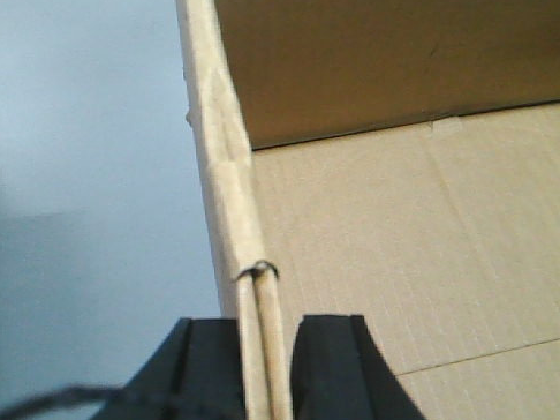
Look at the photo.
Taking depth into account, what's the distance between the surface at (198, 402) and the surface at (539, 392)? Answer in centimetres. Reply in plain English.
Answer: As the crow flies, the surface at (198, 402) to the surface at (539, 392) is 26.3 cm.
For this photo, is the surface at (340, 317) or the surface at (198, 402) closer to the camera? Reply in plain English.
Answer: In the comparison between the surface at (340, 317) and the surface at (198, 402), the closer to the camera is the surface at (198, 402).
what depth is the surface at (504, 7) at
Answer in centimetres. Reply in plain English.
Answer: The surface at (504, 7) lies at roughly 28.9 cm from the camera.
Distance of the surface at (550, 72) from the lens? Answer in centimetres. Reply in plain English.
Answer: The distance from the camera to the surface at (550, 72) is 35.0 cm.
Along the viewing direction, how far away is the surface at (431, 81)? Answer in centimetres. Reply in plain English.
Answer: The camera depth at the surface at (431, 81) is 33.3 cm.
